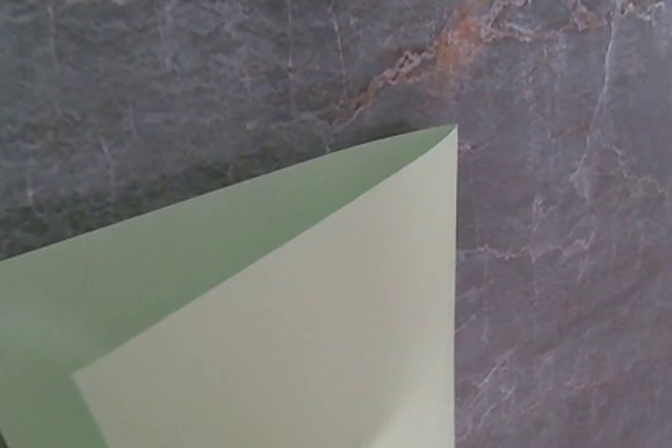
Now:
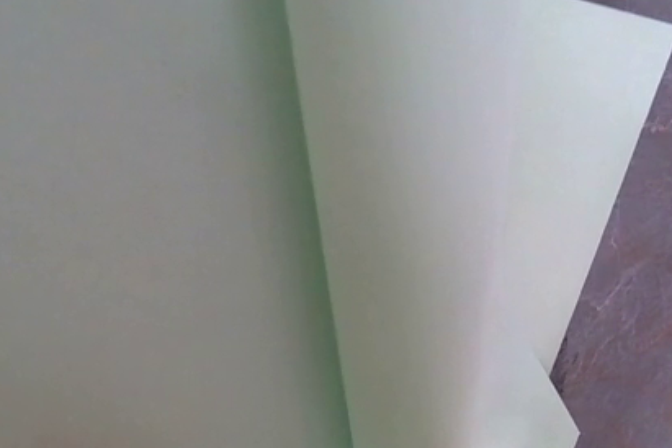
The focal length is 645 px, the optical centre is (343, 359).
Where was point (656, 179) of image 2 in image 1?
[515, 290]
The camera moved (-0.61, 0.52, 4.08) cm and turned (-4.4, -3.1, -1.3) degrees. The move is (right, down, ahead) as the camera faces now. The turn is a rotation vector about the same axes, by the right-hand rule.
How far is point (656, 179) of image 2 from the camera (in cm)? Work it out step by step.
Same point in image 1: (515, 290)
Lens distortion: small
With the camera's turn undone = (515, 290) rotated by (4.4, 3.1, 1.3) degrees = (557, 242)
Disparity in x = 557 − 656 = -99 px
Pixels from centre = 557 − 343 = 214 px
Depth = (focal length × move right − pixels from centre × move ahead) ÷ disparity = (645 × (-0.61) − 214 × 4.08) ÷ (-99) = (-393.45 − 873.12) ÷ (-99) = -1266.57 ÷ (-99) = 12.8 cm
